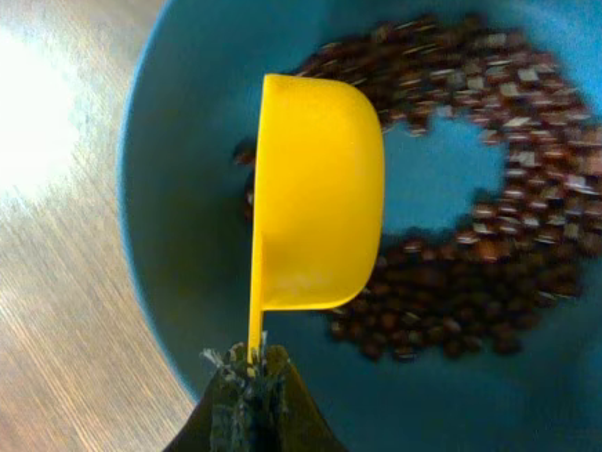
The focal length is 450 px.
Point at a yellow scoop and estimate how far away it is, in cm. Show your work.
Location: (319, 138)
Edges: (314, 308), (323, 80)
Apparent span = sqrt((323 - 314)^2 + (308 - 80)^2) = 228 px
Physical span: about 5.6 cm
Distance = focal length * physical span / apparent span = 450 * 5.6 / 228 = 11.1 cm
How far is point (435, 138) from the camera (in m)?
0.155
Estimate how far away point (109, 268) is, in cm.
25.0
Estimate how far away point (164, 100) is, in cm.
13.3
